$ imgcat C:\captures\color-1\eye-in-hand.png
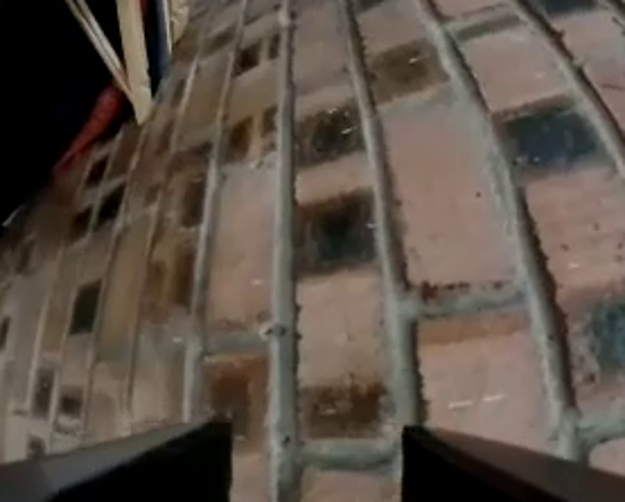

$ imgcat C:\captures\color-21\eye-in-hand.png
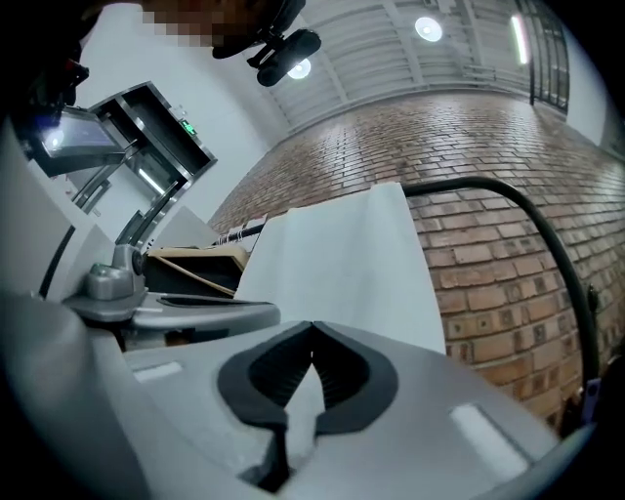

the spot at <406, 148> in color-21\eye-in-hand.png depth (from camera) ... 0.706 meters.
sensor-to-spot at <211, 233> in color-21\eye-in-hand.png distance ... 1.054 meters.
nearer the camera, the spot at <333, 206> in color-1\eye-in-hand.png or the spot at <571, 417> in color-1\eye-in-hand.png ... The spot at <571, 417> in color-1\eye-in-hand.png.
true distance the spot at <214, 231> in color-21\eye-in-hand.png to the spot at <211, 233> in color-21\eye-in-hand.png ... 0.032 meters.
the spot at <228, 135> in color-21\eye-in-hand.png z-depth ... 2.129 meters.
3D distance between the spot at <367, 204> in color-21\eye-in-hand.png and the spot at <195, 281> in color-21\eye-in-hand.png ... 0.459 meters.
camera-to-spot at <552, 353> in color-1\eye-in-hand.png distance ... 0.115 meters.
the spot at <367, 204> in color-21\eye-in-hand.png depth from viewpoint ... 0.238 meters.
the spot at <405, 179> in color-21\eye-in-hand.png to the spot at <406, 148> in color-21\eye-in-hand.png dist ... 0.361 meters.
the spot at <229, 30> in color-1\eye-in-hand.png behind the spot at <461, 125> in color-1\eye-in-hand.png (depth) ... 0.180 meters.
